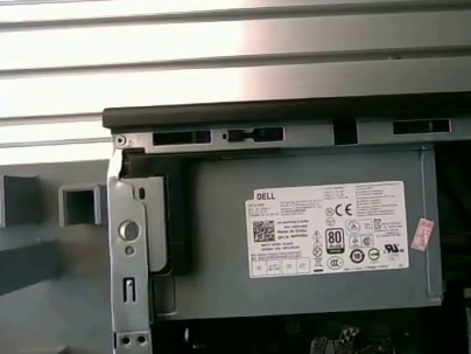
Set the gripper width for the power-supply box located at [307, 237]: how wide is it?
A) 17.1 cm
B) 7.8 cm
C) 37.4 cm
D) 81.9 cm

B)

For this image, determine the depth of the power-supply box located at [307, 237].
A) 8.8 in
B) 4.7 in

A)

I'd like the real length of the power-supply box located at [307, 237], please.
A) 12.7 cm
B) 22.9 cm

A)

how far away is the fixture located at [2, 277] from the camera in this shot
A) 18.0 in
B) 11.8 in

B)

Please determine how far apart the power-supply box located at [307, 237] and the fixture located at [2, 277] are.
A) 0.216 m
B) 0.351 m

A)

